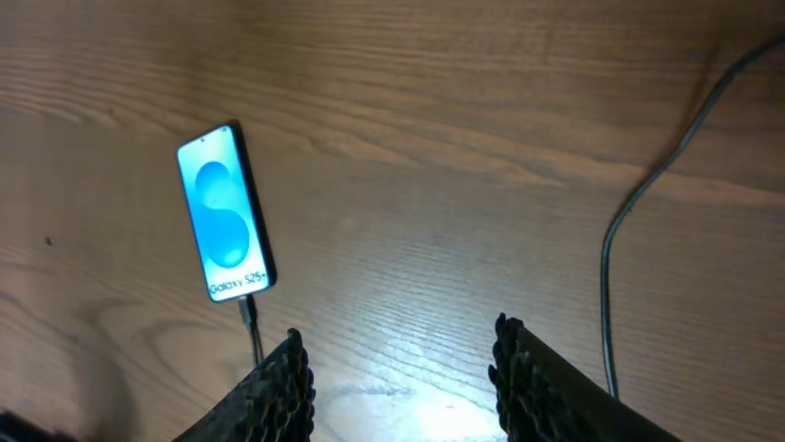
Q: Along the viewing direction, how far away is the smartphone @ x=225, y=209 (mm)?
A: Around 371 mm.
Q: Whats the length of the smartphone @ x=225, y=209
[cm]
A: 15.5 cm, roughly.
